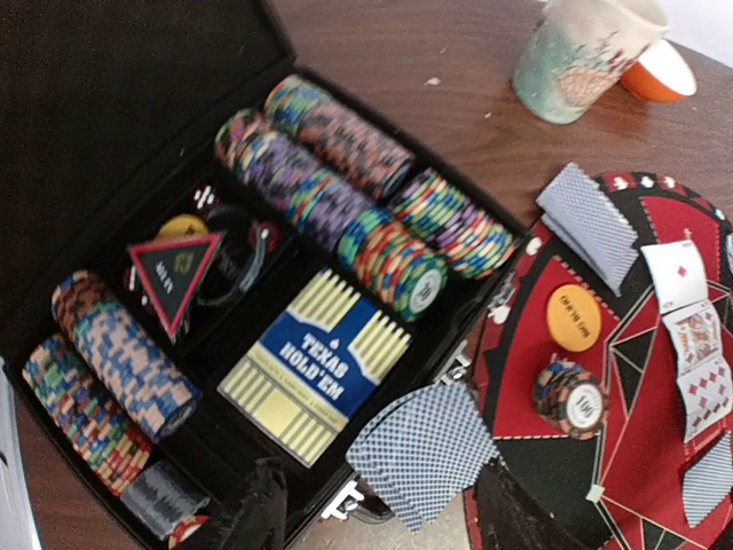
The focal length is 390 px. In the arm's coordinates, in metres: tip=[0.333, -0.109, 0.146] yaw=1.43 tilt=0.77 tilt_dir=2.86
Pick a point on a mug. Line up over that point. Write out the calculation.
Mug: pixel (586, 42)
Spot straight below the gripper: (360, 453)
Error right in the image ≈ 0.153 m
Error up in the image ≈ 0.254 m
Image right, in the arm's axes = (cos(yaw), sin(yaw)) = (cos(1.43), sin(1.43)) = (0.140, 0.990)
Image up, in the arm's axes = (-sin(yaw), cos(yaw)) = (-0.990, 0.140)
Move = error right × image right + error up × image up = 0.153 × (0.140, 0.990) + 0.254 × (-0.990, 0.140) = (-0.230, 0.187) m
New position = tip + move = (0.333, -0.109) + (-0.230, 0.187) = (0.103, 0.078) m
Length of the move = √((-0.230)² + 0.187²) = 0.296 m
Lined up already (within 0.02 m)? 0.296 ≥ 0.02, so no
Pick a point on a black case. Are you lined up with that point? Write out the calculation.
Black case: pixel (120, 91)
Spot straight below the gripper: (360, 453)
Error right in the image ≈ -0.152 m
Error up in the image ≈ 0.187 m
Image right, in the arm's axes = (cos(yaw), sin(yaw)) = (cos(1.43), sin(1.43)) = (0.140, 0.990)
Image up, in the arm's axes = (-sin(yaw), cos(yaw)) = (-0.990, 0.140)
Move = error right × image right + error up × image up = -0.152 × (0.140, 0.990) + 0.187 × (-0.990, 0.140) = (-0.206, -0.124) m
New position = tip + move = (0.333, -0.109) + (-0.206, -0.124) = (0.127, -0.233) m
Length of the move = √((-0.206)² + (-0.124)²) = 0.240 m
Lined up (within 0.02 m)? 0.240 ≥ 0.02, so no
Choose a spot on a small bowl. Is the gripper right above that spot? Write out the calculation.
Small bowl: pixel (660, 77)
Spot straight below the gripper: (360, 453)
Error right in the image ≈ 0.303 m
Error up in the image ≈ 0.319 m
Image right, in the arm's axes = (cos(yaw), sin(yaw)) = (cos(1.43), sin(1.43)) = (0.140, 0.990)
Image up, in the arm's axes = (-sin(yaw), cos(yaw)) = (-0.990, 0.140)
Move = error right × image right + error up × image up = 0.303 × (0.140, 0.990) + 0.319 × (-0.990, 0.140) = (-0.273, 0.345) m
New position = tip + move = (0.333, -0.109) + (-0.273, 0.345) = (0.060, 0.236) m
Length of the move = √((-0.273)² + 0.345²) = 0.440 m
Lined up (within 0.02 m)? 0.440 ≥ 0.02, so no
